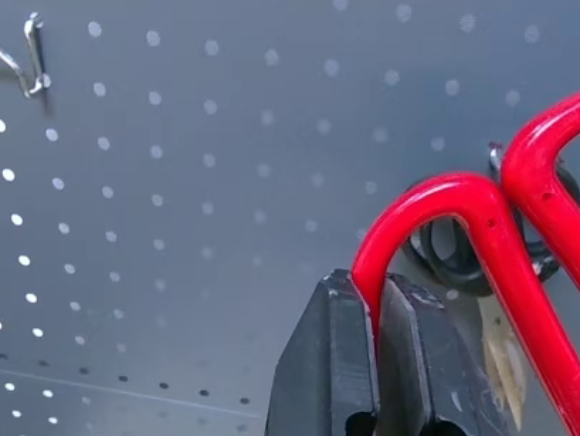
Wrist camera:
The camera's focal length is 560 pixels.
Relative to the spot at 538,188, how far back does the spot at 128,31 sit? 5.3 inches
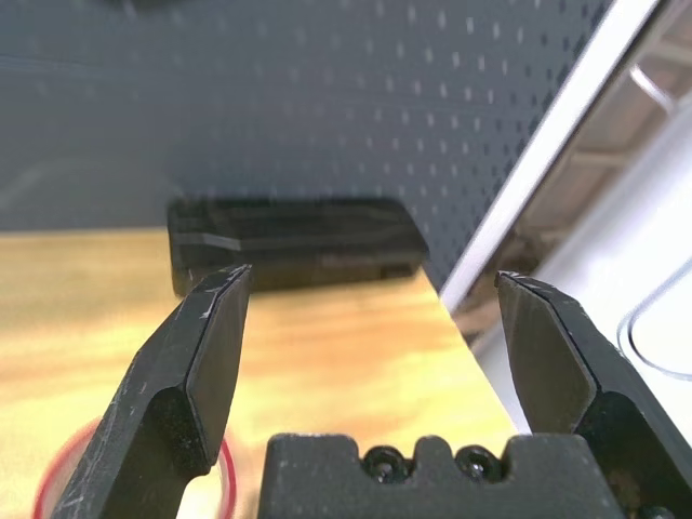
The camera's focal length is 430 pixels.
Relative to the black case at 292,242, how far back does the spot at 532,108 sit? 2.7 inches
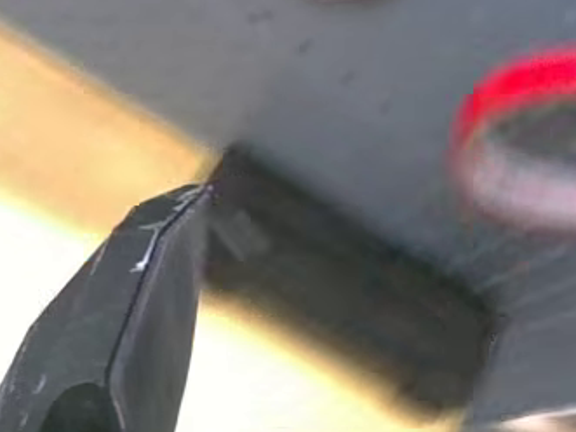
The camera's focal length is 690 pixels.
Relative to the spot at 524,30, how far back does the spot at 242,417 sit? 5.0 inches
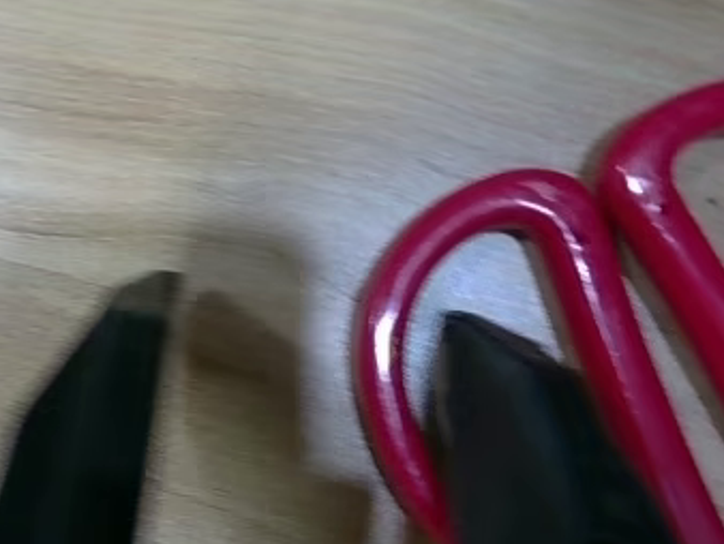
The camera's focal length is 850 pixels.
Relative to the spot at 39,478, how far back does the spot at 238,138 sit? 1.9 inches
